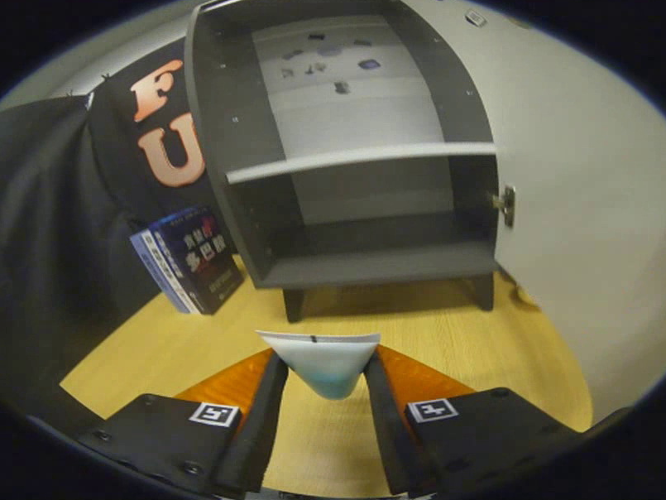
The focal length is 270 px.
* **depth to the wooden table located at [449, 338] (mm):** 322
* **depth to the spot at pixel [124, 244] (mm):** 880
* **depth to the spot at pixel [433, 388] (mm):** 91
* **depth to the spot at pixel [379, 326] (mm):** 395
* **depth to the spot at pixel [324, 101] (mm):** 554
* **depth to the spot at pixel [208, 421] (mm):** 62
